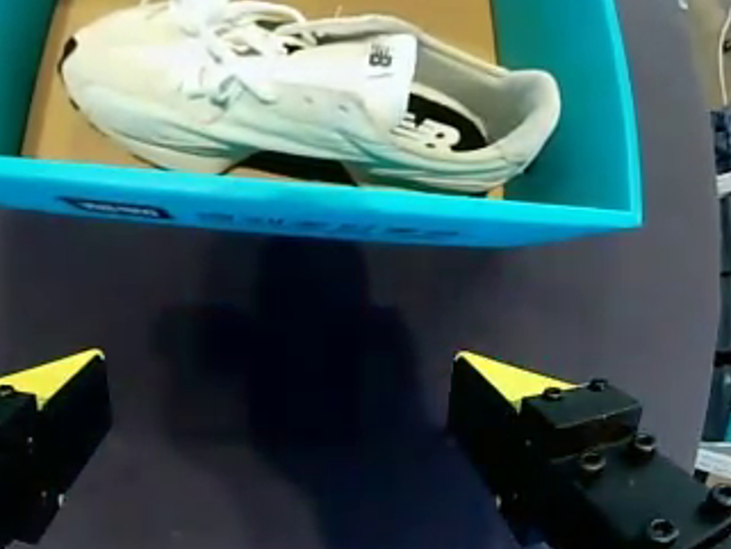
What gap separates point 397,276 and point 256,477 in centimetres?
17.1

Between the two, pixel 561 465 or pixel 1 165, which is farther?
pixel 1 165

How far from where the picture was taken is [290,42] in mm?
217

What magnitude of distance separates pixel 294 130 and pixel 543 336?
0.259 metres

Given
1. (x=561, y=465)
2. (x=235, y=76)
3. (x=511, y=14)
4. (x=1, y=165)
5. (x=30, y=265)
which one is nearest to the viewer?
(x=561, y=465)

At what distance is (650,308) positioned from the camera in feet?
1.315

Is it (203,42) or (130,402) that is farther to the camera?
(130,402)

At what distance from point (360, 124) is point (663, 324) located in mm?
378

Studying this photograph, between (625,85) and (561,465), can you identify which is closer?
(561,465)

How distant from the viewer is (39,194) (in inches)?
7.47

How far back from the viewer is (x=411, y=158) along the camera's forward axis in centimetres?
23.7

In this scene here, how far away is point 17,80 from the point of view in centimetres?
23.3

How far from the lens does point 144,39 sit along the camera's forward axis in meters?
0.219

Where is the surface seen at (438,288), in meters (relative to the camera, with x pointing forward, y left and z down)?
(0.342, -0.052, 0.011)

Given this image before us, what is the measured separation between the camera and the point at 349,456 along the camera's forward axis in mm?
326

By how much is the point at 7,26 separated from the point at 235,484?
339mm

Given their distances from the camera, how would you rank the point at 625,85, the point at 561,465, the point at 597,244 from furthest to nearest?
the point at 597,244 > the point at 625,85 > the point at 561,465

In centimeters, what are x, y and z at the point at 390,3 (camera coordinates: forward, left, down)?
(32.8, -2.6, -20.6)

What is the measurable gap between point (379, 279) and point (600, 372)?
22.3cm

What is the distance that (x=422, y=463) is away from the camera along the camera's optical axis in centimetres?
34.0

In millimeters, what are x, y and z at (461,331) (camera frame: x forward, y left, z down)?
(346, -70, 43)

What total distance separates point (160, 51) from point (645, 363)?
0.469m

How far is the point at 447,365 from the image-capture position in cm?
34.4
